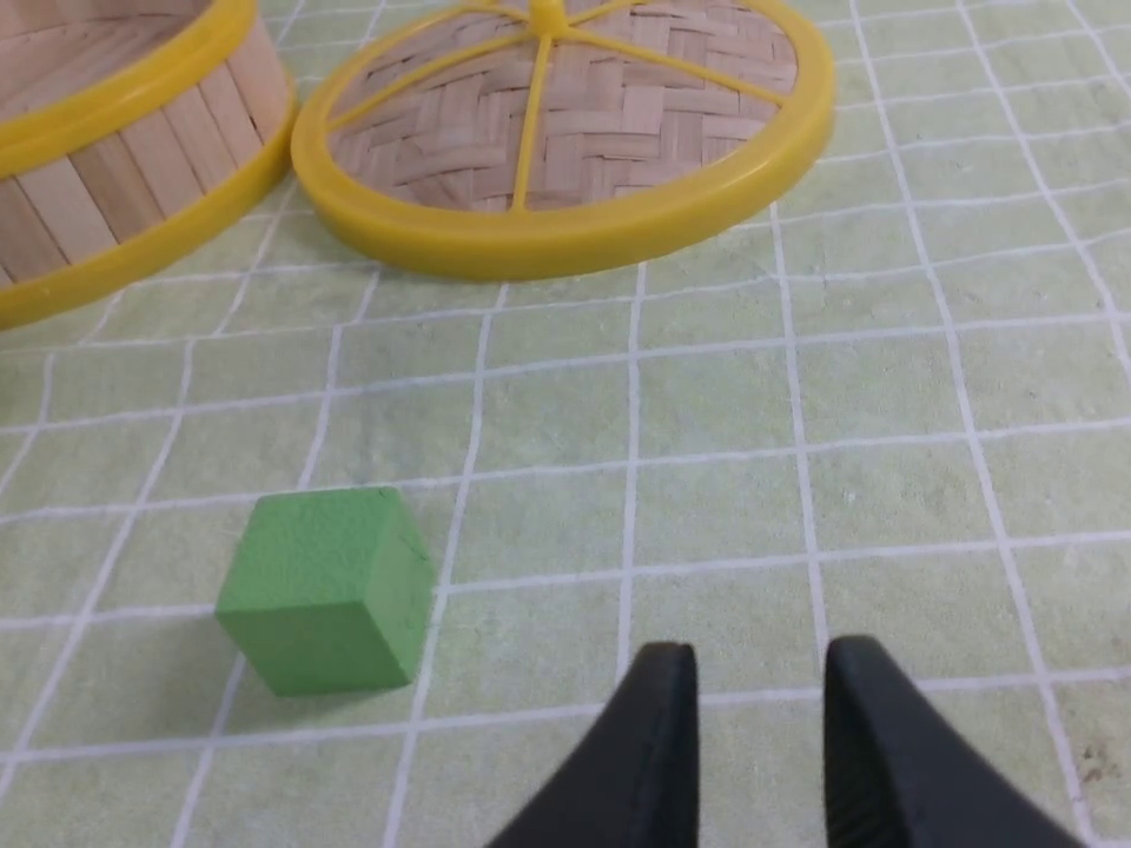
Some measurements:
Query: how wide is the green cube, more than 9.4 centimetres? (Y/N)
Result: N
